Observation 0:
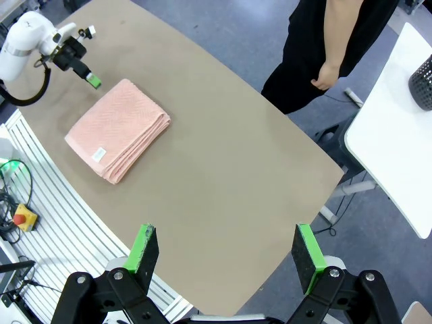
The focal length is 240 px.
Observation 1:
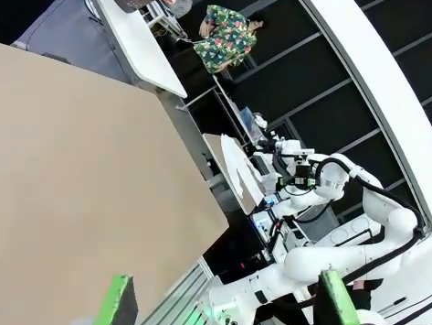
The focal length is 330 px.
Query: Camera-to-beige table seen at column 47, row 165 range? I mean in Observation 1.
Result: That's 517 mm.
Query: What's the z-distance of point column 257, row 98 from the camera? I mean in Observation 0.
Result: Somewhere near 738 mm.
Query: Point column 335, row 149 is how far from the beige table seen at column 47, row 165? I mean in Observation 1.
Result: Around 4667 mm.
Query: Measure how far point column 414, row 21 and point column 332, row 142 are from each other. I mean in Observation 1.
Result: They're about 2283 mm apart.
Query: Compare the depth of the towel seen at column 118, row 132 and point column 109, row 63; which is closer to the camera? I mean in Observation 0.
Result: Looks like the towel seen at column 118, row 132.
